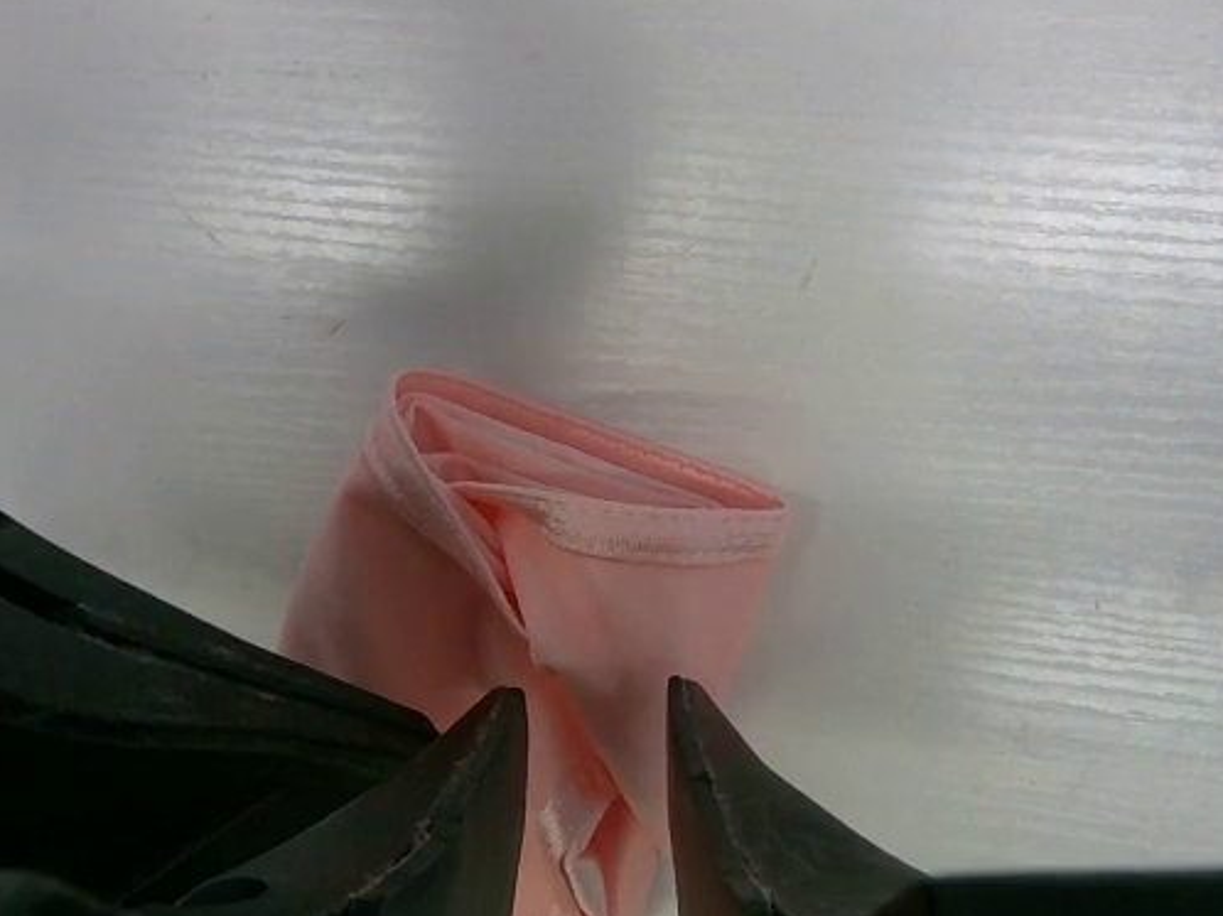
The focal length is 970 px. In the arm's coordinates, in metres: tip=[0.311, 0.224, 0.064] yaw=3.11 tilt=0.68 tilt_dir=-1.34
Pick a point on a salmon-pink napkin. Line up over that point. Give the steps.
Salmon-pink napkin: at (507, 543)
Where the gripper would land: (614, 679)
Error right in the picture ≈ -0.017 m
Error up in the picture ≈ 0.023 m
Picture right, in the arm's axes = (cos(yaw), sin(yaw)) = (cos(3.11), sin(3.11)) = (-1.000, 0.032)
Picture up, in the arm's axes = (-sin(yaw), cos(yaw)) = (-0.032, -1.000)
Move = error right * picture right + error up * picture up = -0.017 * (-1.000, 0.032) + 0.023 * (-0.032, -1.000) = (0.016, -0.024) m
New position = tip + move = (0.311, 0.224) + (0.016, -0.024) = (0.327, 0.200) m
Distance to move = sqrt(0.016^2 + (-0.024)^2) = 0.029 m
Lined up before the move (within 0.02 m)? 0.029 >= 0.02, so no
